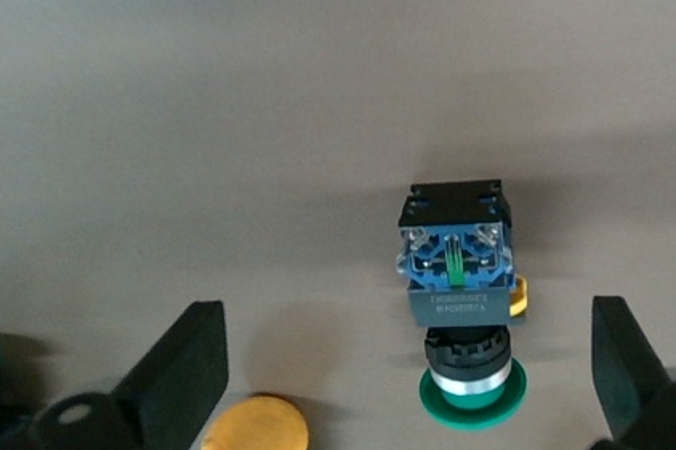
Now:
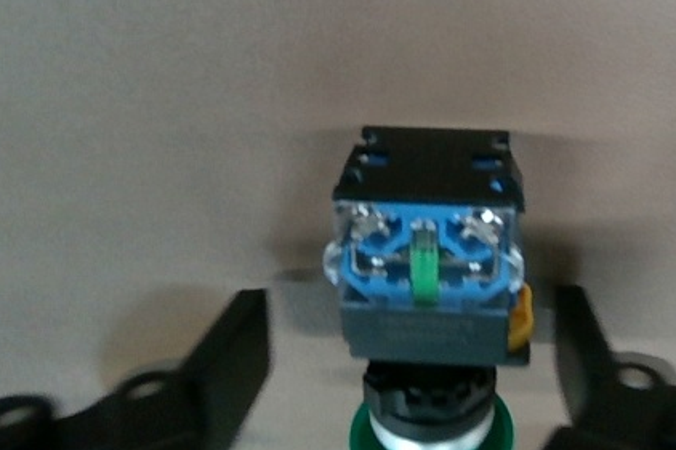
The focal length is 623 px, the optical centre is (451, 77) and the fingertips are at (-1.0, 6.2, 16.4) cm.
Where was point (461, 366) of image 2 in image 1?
[483, 326]
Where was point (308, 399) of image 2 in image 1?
[391, 381]
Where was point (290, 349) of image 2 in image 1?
[378, 344]
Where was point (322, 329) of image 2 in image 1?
[399, 325]
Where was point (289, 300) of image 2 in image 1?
[374, 305]
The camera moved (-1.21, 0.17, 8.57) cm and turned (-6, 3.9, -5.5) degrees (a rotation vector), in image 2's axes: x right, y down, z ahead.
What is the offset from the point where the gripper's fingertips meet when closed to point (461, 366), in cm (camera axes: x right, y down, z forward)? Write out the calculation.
Match in image 1: (483, 326)
Lens distortion: small
Corrected for the turn = (483, 326) rotated by (6, -3.9, 5.5) degrees = (420, 253)
Parallax in y = 253 - 366 = -113 px
Pixels from centre = 253 - 77 = 176 px
Depth = (focal length · move down - pixels from centre · move ahead) / parallax = (623 · 0.17 - 176 · 8.57) / (-113) = (105.91 - 1508.32) / (-113) = -1402.41 / (-113) = 12.4 cm
Right of the camera = (x - centre x) · depth / focal length = (461 - 451) · 12.4 / 623 = 0.2 cm
Down from the camera = (y - centre y) · depth / focal length = (366 - 77) · 12.4 / 623 = 5.8 cm
Offset = (right, down, depth) - fingertips = (0.2, 5.8, 12.4) - (-1.0, 6.2, 16.4) = (1.2, -0.4, -4.0) cm
Between the fingers? maybe
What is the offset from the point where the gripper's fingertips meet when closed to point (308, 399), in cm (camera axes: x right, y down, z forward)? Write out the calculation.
Match in image 1: (391, 381)
Lens distortion: small
Corrected for the turn = (391, 381) rotated by (6, -3.9, 5.5) degrees = (326, 298)
Parallax in y = 298 - 399 = -101 px
Pixels from centre = 298 - 77 = 221 px
Depth = (focal length · move down - pixels from centre · move ahead) / parallax = (623 · 0.17 - 221 · 8.57) / (-101) = (105.91 - 1893.97) / (-101) = -1788.06 / (-101) = 17.7 cm
Right of the camera = (x - centre x) · depth / focal length = (308 - 451) · 17.7 / 623 = -4.1 cm
Down from the camera = (y - centre y) · depth / focal length = (399 - 77) · 17.7 / 623 = 9.1 cm
Offset = (right, down, depth) - fingertips = (-4.1, 9.1, 17.7) - (-1.0, 6.2, 16.4) = (-3.1, 2.9, 1.3) cm
Between the fingers? no
